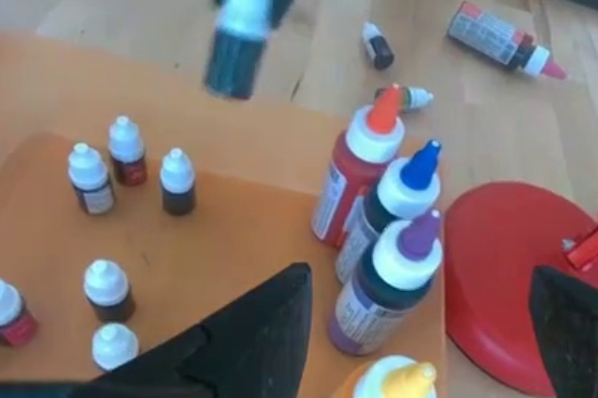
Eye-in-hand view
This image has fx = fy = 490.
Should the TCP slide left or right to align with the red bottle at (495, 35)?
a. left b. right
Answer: b
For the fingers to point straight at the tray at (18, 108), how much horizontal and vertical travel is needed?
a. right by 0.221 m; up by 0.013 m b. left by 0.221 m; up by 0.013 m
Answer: b
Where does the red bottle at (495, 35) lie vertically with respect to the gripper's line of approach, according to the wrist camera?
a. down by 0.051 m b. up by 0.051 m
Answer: b
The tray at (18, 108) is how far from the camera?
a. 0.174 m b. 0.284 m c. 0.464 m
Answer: b
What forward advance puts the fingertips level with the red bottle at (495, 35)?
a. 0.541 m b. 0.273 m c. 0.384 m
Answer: c
